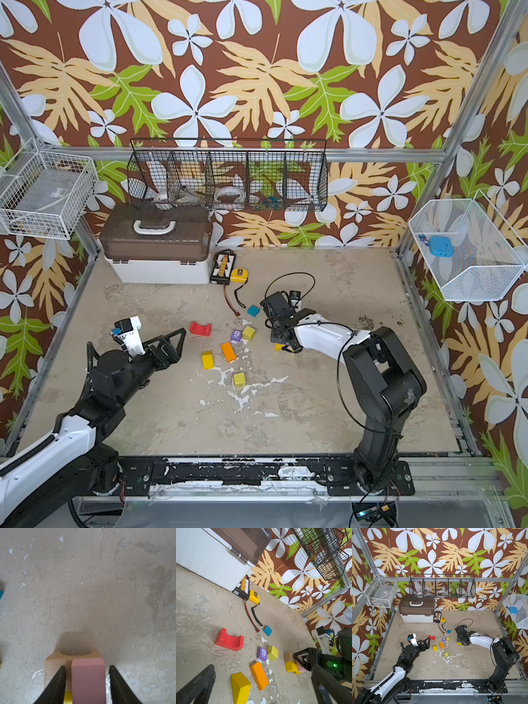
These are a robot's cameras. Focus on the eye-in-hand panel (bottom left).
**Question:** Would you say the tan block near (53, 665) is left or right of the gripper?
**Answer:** Left.

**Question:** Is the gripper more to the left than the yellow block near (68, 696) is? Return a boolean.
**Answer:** False

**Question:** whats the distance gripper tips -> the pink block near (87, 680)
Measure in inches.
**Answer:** 0.4 in.

